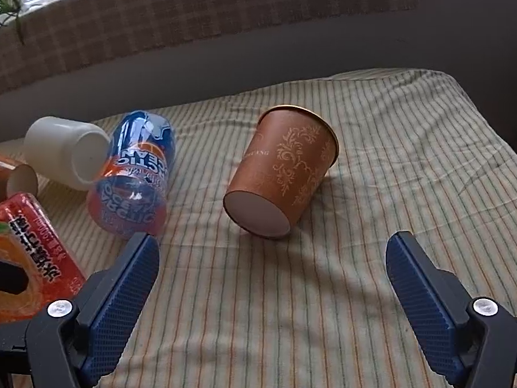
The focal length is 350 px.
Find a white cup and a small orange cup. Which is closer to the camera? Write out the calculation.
White cup: pixel (67, 152), depth ≈ 29.5 cm
Small orange cup: pixel (290, 152), depth ≈ 24.2 cm
Compare the depths: 24.2 < 29.5
Answer: small orange cup
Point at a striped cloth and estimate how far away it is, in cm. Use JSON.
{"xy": [265, 354], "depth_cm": 17.2}
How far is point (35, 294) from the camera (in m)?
0.155
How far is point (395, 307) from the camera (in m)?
0.182
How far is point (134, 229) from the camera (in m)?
0.255
